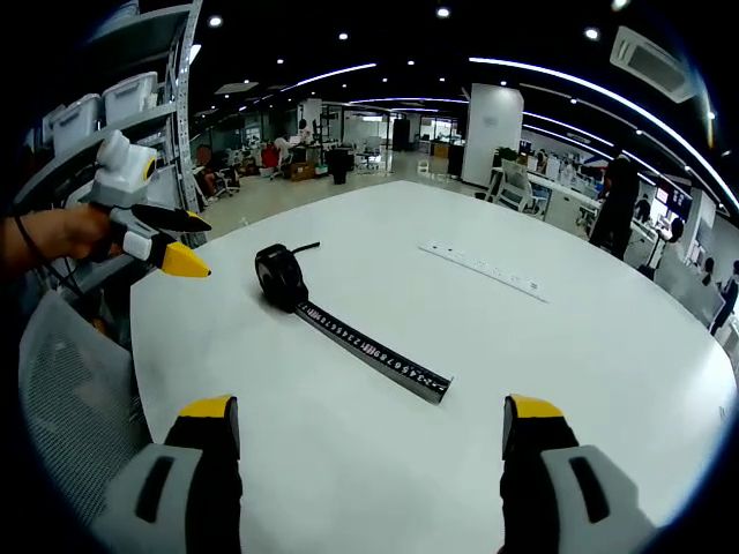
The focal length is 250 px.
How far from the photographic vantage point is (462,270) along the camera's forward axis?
17.71 inches

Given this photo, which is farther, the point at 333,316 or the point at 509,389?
the point at 333,316

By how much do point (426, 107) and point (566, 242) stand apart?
243.51 inches

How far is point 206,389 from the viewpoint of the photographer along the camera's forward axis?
0.729 feet

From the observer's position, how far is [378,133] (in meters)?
5.22

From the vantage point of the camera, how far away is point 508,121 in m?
3.80

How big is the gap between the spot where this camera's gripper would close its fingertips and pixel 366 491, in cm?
12.0

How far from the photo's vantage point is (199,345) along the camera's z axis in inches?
10.79

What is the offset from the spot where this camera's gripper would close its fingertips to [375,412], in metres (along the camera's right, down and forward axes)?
(-0.002, 0.067, 0.099)

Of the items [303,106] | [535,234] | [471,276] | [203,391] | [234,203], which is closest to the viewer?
[203,391]

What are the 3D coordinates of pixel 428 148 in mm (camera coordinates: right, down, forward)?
(1402, -3483, 5377)

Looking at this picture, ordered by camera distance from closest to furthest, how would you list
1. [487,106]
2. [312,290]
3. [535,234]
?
[312,290]
[535,234]
[487,106]

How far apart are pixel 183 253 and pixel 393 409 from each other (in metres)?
0.25

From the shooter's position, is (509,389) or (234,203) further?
(234,203)

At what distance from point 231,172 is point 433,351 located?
4850mm

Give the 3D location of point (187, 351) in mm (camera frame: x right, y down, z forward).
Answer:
(-262, 93, 263)

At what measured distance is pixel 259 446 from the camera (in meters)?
0.18

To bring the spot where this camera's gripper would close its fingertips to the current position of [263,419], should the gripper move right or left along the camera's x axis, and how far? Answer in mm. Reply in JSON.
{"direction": "left", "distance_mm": 117}

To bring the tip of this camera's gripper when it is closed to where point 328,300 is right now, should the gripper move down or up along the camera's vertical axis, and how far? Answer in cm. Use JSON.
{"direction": "up", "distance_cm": 3.9}

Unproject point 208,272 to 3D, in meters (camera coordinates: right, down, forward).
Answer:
(-0.159, -0.012, 0.197)

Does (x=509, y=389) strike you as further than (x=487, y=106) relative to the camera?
No

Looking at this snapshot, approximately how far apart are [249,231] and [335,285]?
357 mm

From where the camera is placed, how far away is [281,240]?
0.54 meters

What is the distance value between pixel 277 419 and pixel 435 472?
16.3 centimetres

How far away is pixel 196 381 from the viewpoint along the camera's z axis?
0.23m

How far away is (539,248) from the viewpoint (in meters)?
0.57

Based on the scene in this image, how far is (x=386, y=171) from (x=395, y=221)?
195.56 inches
